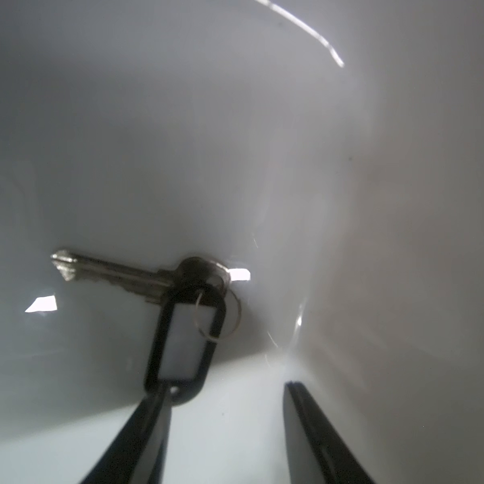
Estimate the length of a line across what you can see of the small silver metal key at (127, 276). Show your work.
Physical size ≈ 5.0 cm
Edges: (61, 273), (229, 283)
Size in pixels = √((229 - 61)² + (283 - 273)²) = 168 px
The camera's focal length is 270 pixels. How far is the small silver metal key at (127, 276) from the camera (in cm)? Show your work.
Distance = focal length · physical size / size in pixels = 270 · 5.0 / 168 = 8.0 cm
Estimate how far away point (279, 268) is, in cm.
9.9
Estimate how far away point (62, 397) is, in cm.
8.9
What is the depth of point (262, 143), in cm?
8.1
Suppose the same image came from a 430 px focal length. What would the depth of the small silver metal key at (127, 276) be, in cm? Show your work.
Distance = focal length · physical size / size in pixels = 430 · 5.0 / 168 = 12.8 cm
